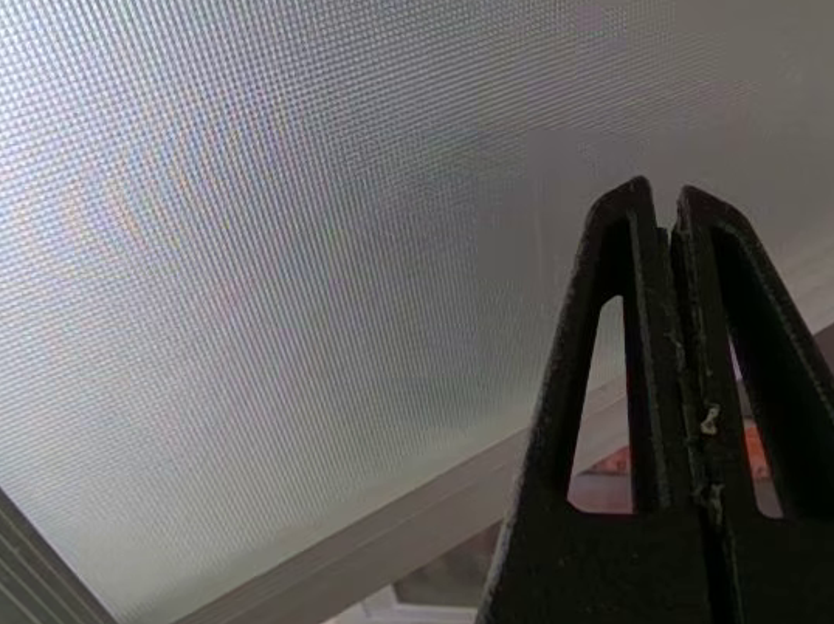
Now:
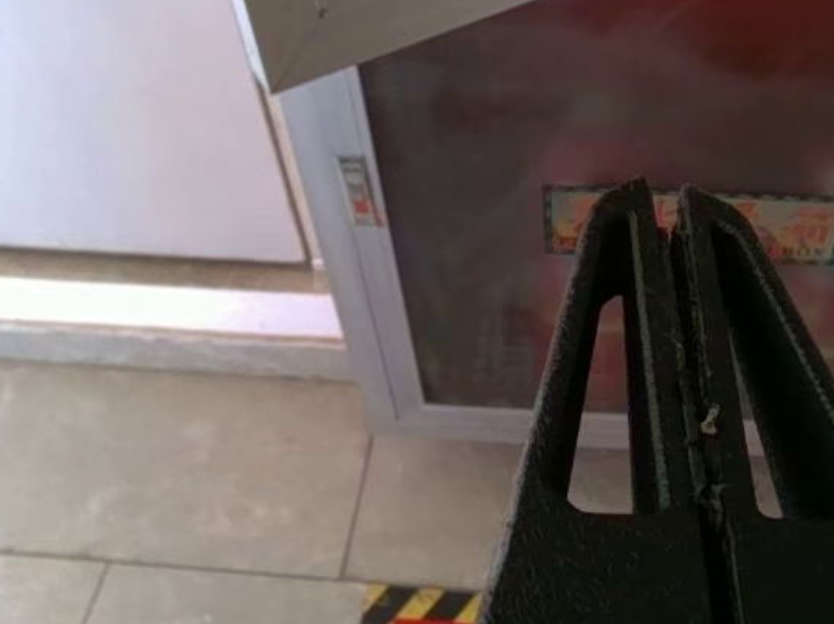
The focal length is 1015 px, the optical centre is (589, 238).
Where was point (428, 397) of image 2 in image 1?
[402, 597]
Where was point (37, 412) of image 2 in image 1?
out of view
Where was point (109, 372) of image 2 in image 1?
hidden
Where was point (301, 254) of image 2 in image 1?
hidden
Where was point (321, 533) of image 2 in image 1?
out of view
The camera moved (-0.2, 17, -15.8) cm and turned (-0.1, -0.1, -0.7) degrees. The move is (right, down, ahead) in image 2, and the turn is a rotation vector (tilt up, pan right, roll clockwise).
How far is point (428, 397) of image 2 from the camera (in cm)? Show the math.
Match in image 1: (402, 597)
Lens distortion: small
Without the rotation = (402, 597) rotated by (0.1, 0.1, 0.7) degrees = (400, 593)
Disparity in y = 593 - 397 = 196 px
Pixels from centre = 593 - 238 = 355 px
Depth = (focal length × move down - pixels from centre × move ahead) / disparity = (1015 × 17 - 355 × (-15.8)) / 196 = (17255 - (-5609)) / 196 = 22864 / 196 = 116.7 cm
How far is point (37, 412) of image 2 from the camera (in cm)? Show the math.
Match in image 1: out of view, so can't triangulate
Depth by eye ≈ 140.5 cm
